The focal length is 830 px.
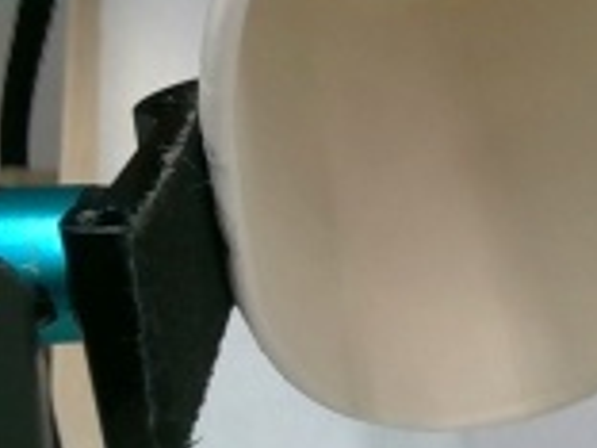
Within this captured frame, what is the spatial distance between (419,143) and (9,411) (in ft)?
0.303

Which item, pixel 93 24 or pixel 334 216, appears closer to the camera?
pixel 334 216

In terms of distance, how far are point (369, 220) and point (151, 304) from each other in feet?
0.170

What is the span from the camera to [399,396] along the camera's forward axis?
106mm

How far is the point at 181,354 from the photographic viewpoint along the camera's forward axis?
0.088 m

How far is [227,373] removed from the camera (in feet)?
0.782

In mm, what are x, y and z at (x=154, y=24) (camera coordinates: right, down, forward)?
(-57, -81, 343)

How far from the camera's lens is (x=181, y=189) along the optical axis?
87mm

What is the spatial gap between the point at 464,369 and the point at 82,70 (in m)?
0.255

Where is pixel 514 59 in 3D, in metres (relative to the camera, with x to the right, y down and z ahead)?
(0.038, -0.029, 0.141)

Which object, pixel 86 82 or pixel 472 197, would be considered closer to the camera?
pixel 472 197

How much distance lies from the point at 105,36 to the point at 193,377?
275 mm

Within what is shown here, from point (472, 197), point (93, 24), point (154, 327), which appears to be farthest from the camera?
point (93, 24)

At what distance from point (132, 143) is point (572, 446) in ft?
0.584

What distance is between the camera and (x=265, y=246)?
0.099m

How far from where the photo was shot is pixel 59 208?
0.282 feet

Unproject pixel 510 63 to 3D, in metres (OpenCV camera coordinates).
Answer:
(0.037, -0.028, 0.141)

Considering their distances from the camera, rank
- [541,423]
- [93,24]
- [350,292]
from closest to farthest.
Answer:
[350,292]
[541,423]
[93,24]

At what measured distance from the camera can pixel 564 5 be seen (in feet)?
0.418

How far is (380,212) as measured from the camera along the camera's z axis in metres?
0.128

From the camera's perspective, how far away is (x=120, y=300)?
0.260 feet

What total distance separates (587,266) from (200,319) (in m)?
0.058
